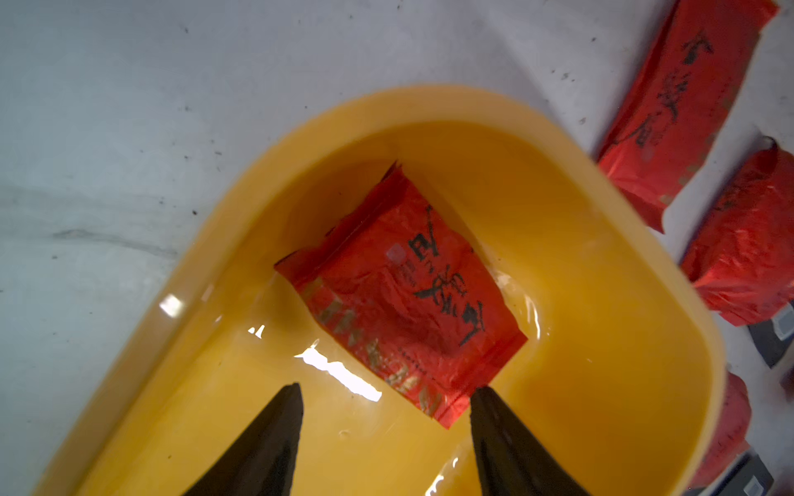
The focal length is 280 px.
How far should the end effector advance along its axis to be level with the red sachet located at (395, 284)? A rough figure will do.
roughly 2 cm
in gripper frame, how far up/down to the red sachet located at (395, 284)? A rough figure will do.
3 cm up
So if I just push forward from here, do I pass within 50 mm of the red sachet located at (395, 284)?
yes
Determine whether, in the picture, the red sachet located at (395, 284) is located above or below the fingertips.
above
